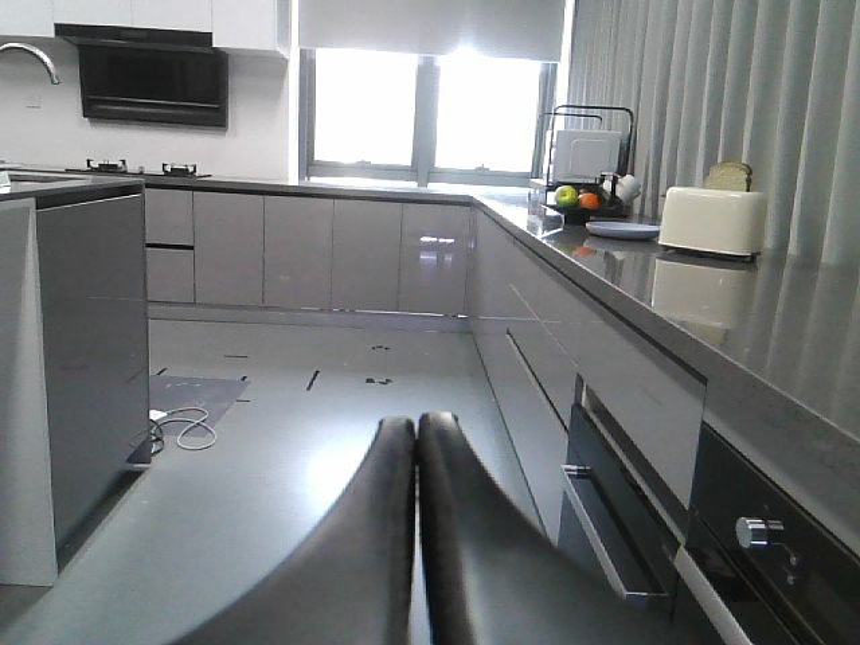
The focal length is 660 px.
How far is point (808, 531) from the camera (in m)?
0.536
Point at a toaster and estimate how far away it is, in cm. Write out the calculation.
Pixel: (706, 221)
Endpoints: (709, 253), (716, 190)
Size in the image = √((716 - 709)² + (253 - 190)²) = 63 px
Physical size ≈ 14.8 cm
Distance = focal length · physical size / size in the image = 660 · 14.8 / 63 = 155.0 cm
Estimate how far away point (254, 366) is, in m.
3.259
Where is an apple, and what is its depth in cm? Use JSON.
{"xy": [569, 200], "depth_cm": 229.9}
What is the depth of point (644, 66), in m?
3.021
